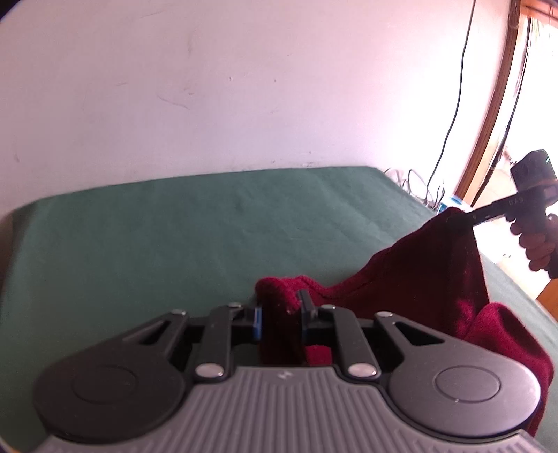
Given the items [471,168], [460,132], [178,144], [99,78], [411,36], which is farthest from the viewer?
[471,168]

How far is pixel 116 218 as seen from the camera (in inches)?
10.02

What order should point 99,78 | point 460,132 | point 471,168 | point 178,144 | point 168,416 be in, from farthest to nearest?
point 471,168 > point 460,132 > point 178,144 > point 99,78 > point 168,416

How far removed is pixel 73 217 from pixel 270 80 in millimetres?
340

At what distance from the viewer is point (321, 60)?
0.378 metres

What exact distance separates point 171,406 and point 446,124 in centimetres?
104.4

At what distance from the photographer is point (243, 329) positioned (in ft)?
0.304

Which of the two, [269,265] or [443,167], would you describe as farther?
[443,167]

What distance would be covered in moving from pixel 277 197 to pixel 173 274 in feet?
0.688

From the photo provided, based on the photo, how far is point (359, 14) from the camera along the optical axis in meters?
0.344

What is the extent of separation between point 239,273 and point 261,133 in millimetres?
263

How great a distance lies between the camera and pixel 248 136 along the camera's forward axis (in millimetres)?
398

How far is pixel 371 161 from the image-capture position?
645 mm

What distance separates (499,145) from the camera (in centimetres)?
118.1

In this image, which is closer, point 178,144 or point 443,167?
point 178,144

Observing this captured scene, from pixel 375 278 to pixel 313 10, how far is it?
1.358ft

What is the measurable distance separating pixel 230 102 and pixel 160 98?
0.106m

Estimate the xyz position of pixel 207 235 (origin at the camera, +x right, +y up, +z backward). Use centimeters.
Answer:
(-8.8, -0.3, -27.6)

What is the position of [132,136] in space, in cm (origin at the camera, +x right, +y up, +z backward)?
(-20.5, 12.6, -27.9)

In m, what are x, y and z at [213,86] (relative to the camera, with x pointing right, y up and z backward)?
(-0.103, 0.203, -0.309)

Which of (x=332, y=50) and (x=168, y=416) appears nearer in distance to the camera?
(x=168, y=416)

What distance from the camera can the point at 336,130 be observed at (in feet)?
1.668

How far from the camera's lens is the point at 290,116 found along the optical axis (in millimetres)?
421
